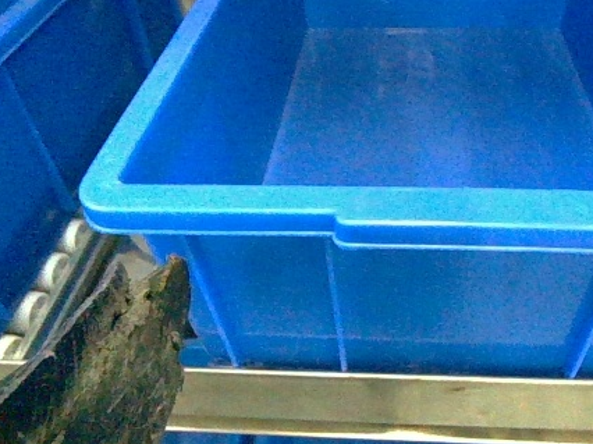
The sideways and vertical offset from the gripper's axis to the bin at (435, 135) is 4.2 cm right and 18.0 cm down.
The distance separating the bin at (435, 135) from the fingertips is 43.9 cm.
